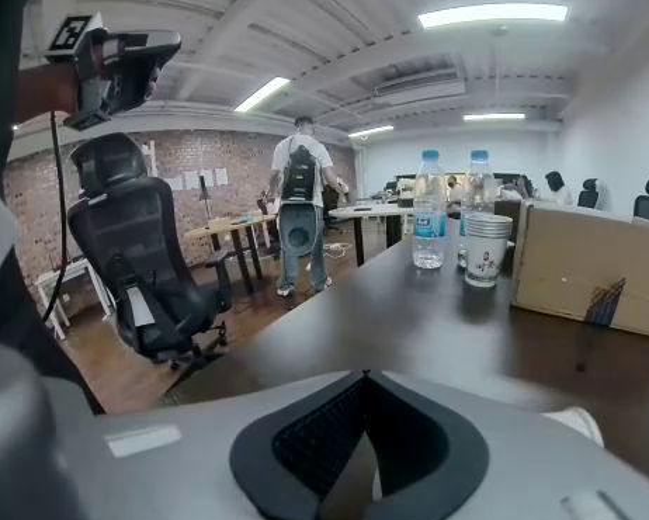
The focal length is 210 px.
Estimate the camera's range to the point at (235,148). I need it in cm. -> It's about 358.2cm away.
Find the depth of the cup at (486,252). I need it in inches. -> Depth: 9.7in.
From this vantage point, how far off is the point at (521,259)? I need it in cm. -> 18.1cm, roughly.
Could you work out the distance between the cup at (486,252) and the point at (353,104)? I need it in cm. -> Around 448.4cm.
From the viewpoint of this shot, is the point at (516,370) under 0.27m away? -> yep
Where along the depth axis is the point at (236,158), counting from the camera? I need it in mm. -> Estimated at 3637mm.
